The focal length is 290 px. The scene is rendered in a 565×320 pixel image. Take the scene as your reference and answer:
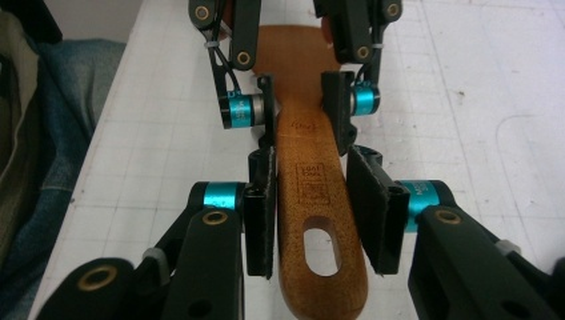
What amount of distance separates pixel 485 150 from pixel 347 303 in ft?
0.587

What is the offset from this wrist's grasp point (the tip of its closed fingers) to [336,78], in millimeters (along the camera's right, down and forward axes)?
(14, -42, 12)

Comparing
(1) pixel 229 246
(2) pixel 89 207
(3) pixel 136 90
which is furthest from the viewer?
(3) pixel 136 90

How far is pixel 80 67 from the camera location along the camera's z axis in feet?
0.902

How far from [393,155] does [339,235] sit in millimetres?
127

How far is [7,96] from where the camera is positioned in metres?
0.241

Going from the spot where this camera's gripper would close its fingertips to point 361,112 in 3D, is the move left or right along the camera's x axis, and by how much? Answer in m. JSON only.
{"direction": "right", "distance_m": 0.029}

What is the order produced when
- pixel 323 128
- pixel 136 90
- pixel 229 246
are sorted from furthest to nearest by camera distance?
pixel 136 90, pixel 323 128, pixel 229 246

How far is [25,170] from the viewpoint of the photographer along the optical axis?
227mm

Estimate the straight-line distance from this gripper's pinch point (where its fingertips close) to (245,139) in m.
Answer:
0.089

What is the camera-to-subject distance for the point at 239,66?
121 millimetres

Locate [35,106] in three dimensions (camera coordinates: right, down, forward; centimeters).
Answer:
(-21.7, -4.7, 25.1)

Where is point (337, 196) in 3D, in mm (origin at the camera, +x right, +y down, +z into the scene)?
(17, 11, 88)

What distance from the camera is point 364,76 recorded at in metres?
0.141

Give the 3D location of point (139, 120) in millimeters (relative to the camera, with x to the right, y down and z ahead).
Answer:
(-98, -26, 196)

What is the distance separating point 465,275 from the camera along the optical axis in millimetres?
49

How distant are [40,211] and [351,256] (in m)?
0.251

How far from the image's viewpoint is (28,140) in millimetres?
236

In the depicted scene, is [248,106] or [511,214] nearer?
[248,106]

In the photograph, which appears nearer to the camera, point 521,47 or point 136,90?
point 136,90

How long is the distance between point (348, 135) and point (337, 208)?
53 mm

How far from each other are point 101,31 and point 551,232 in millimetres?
1385

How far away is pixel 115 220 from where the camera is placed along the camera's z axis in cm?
16.6

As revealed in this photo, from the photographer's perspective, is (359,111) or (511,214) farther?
(511,214)

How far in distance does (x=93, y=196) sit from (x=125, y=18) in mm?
1246

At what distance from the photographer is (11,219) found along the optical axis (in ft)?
0.687

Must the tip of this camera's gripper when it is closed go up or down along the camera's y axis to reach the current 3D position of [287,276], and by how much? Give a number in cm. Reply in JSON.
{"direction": "down", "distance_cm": 2.5}
